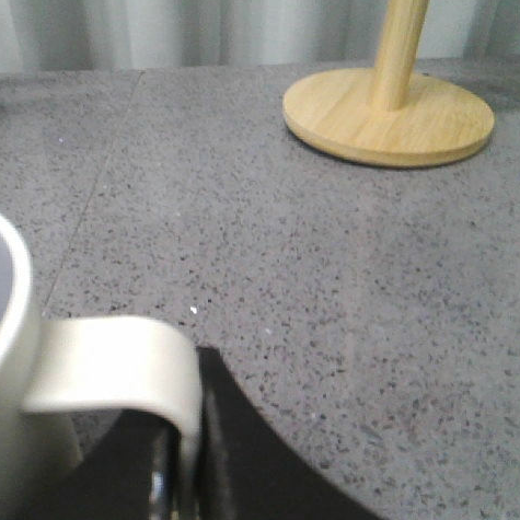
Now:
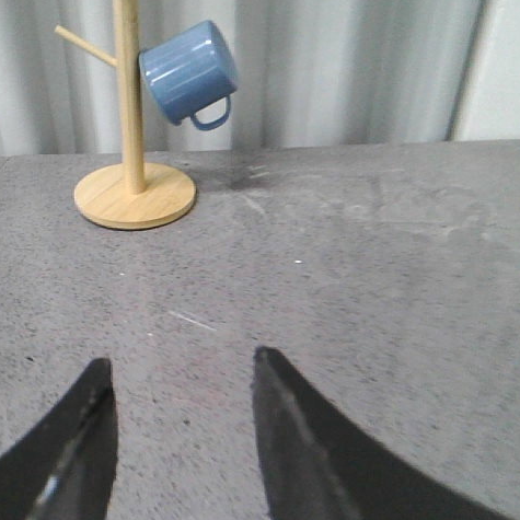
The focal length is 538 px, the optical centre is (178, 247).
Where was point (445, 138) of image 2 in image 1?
out of view
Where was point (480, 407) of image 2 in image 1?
out of view
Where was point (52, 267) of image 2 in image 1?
[300, 231]
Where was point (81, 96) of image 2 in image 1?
out of view
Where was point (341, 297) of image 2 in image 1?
out of view
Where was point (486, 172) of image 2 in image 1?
out of view
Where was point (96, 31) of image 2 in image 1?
out of view
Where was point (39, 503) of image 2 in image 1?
on the gripper
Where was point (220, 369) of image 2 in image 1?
out of view
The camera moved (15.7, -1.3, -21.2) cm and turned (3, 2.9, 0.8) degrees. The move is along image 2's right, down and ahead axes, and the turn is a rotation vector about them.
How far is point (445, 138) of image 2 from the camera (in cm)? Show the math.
In image 1: out of view, so can't triangulate
Depth: about 68.2 cm
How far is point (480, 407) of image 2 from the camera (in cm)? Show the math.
In image 1: out of view, so can't triangulate
Depth: about 33.4 cm
